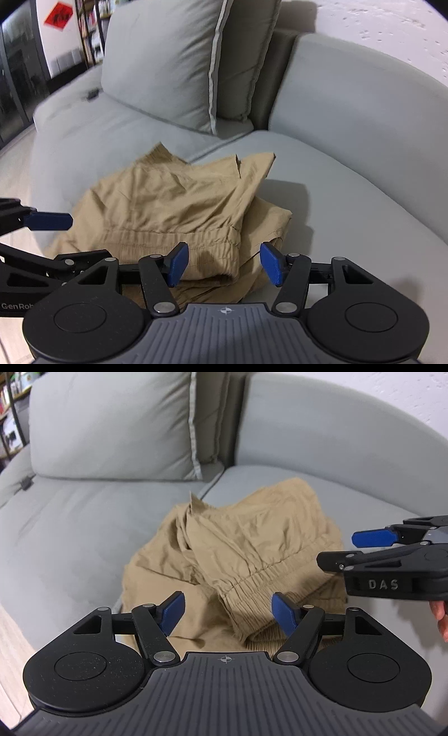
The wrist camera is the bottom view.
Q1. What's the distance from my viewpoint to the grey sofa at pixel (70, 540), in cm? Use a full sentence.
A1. The grey sofa at pixel (70, 540) appears at a camera distance of 37.9 cm.

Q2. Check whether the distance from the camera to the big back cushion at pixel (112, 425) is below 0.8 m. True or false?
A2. true

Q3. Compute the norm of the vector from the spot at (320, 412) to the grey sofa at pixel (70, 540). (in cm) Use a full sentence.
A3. The distance from the spot at (320, 412) to the grey sofa at pixel (70, 540) is 71.6 cm.

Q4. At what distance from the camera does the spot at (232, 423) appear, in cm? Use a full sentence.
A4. From where the picture was taken, the spot at (232, 423) is about 52.9 cm away.

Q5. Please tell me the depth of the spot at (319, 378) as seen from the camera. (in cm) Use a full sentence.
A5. The range from the camera to the spot at (319, 378) is 42.6 cm.

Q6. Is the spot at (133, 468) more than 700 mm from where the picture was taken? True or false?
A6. false

